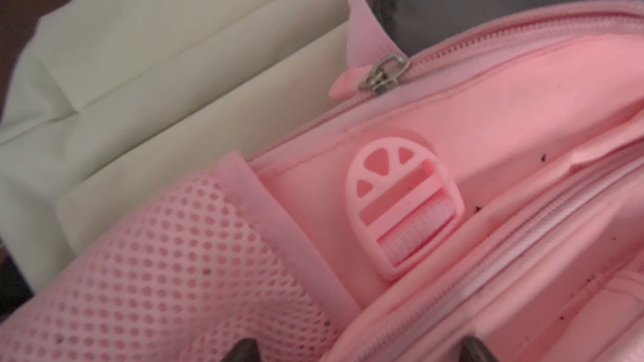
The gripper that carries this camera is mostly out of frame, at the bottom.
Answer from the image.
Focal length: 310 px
Please give the horizontal and the vertical move that line up the jaws with the pink backpack at (546, 188). Give it in meters. Format: JSON Positive means right and up.
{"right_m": 0.058, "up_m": 0.041}
Give the along-axis distance from the fingertip plane to the pink backpack at (546, 188). Give it in meters. Format: JSON
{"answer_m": 0.023}
